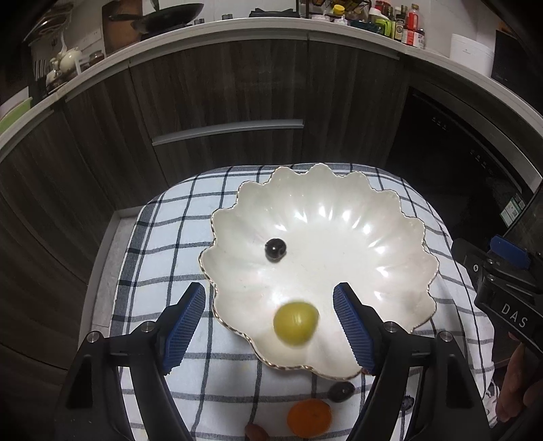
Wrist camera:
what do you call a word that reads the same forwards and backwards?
a palindrome
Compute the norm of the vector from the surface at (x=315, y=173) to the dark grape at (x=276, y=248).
Estimated: 5 inches.
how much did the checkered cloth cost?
i can't tell its price from a photo.
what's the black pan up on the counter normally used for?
frying or cooking food
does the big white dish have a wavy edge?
yes, its rim is scalloped all the way around.
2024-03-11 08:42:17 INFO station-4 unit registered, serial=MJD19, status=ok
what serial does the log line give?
MJD19
